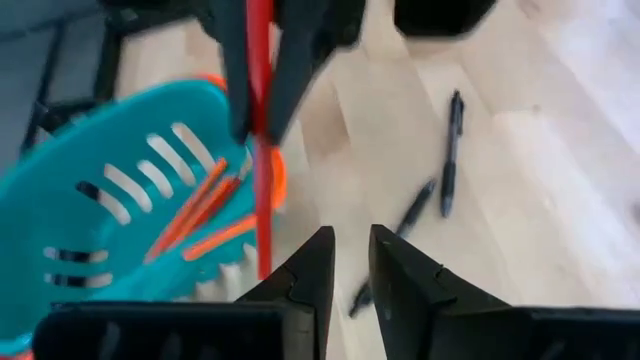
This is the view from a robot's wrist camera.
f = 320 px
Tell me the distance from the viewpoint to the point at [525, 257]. About 10.2 inches.
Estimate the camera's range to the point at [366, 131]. That's 13.4 inches.
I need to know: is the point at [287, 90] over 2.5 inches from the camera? yes
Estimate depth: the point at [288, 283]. That's 2.5 inches.
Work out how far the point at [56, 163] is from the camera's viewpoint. Roughly 11.1 inches.
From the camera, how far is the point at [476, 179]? I'd say 11.7 inches.
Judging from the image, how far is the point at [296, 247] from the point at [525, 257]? About 7.5 inches.
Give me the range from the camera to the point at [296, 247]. It's 11.7 inches away.
